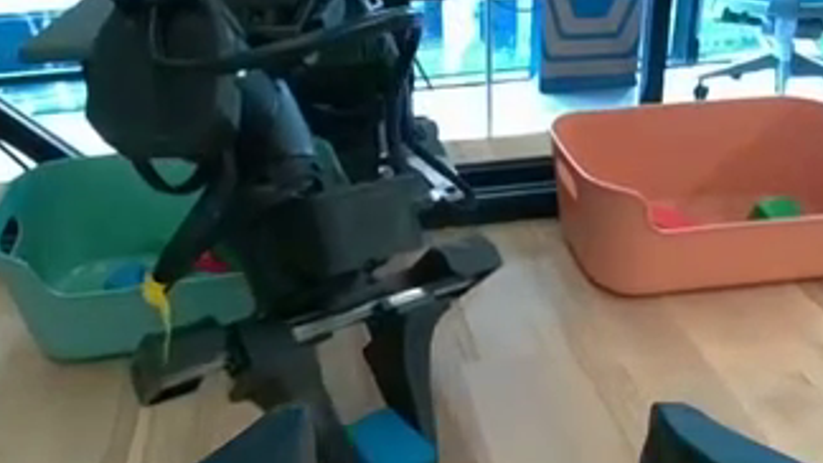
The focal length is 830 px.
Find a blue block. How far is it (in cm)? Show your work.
Pixel: (397, 456)
Edges: (360, 460), (421, 435)
Apparent size = sqrt((421 - 360)^2 + (460 - 435)^2) = 66 px
Real size ≈ 3.0 cm
Distance = focal length * real size / apparent size = 830 * 3.0 / 66 = 37.7 cm
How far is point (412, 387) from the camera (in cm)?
37.8
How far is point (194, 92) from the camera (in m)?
0.307
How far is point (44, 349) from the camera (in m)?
0.475
